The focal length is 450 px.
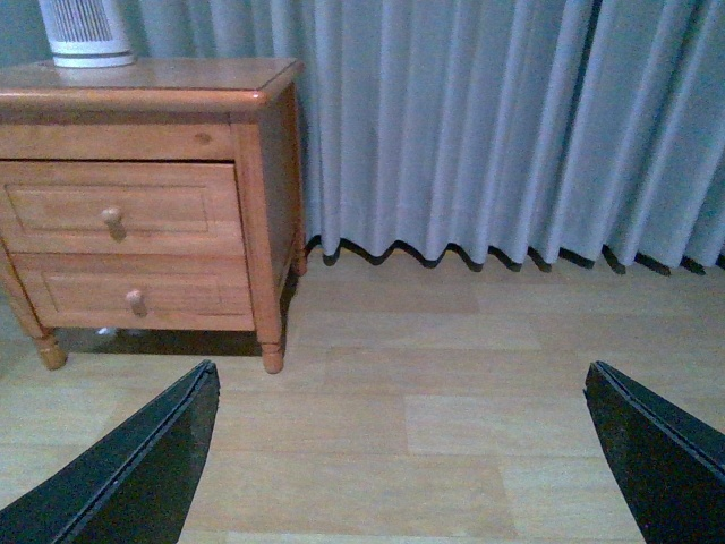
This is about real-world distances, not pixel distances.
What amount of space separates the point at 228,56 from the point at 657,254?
3.619 feet

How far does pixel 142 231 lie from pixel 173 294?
0.374 ft

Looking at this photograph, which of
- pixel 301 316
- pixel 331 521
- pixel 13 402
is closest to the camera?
pixel 331 521

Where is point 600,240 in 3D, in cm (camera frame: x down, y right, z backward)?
(-9.1, 59.1, -111.3)

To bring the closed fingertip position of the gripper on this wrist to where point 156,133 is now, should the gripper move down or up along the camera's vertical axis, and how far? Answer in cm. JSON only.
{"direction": "up", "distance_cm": 22.3}

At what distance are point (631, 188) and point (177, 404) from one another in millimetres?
1221

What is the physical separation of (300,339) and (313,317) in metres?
0.086

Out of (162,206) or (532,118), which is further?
(532,118)

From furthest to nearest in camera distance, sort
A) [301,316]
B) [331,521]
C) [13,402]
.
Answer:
[301,316], [13,402], [331,521]

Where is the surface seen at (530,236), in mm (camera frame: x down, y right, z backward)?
(-107, 437, -1174)

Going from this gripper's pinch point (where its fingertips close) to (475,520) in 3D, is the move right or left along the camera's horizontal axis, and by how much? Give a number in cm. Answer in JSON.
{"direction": "right", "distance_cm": 14.7}

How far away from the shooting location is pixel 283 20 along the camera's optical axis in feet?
2.874

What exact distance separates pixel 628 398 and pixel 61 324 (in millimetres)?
889

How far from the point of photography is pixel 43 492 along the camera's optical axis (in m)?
0.062

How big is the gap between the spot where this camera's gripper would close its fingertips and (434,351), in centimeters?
85.9

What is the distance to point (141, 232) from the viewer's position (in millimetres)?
696

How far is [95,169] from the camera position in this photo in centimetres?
65.0

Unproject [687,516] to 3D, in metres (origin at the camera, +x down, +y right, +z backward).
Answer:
(0.039, 0.053, -0.074)

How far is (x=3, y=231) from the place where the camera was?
27.18 inches

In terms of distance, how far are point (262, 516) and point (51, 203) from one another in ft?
1.818

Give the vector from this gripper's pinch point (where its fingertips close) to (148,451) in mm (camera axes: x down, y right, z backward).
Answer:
(6, -43, 27)

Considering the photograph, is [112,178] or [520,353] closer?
[112,178]

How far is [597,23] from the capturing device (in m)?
0.865

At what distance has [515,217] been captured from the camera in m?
1.107

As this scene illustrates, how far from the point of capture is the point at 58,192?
26.25 inches

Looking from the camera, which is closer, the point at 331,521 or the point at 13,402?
the point at 331,521

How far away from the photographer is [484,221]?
1.094 m
